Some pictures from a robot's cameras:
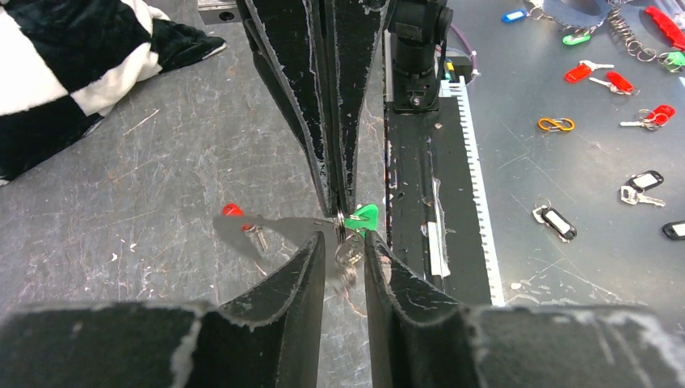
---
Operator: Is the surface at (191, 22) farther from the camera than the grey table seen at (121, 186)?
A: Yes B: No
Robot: A
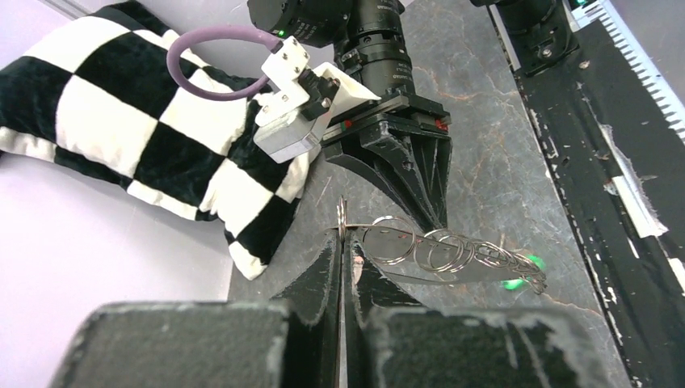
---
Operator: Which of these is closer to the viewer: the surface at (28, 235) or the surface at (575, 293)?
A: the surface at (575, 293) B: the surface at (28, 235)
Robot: A
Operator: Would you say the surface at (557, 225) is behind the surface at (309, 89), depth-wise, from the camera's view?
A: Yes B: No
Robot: A
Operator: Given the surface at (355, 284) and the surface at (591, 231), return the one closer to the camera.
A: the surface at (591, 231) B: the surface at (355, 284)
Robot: B
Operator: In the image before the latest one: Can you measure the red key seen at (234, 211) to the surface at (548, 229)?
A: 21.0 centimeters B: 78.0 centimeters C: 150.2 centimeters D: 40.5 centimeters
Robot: D
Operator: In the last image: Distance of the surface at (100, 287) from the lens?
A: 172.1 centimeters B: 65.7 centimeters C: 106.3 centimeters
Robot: B
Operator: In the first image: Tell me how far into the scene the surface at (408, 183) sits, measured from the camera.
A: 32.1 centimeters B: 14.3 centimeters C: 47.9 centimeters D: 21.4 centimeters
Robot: C
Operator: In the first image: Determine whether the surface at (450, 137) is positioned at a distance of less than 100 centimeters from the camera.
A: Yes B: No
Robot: A
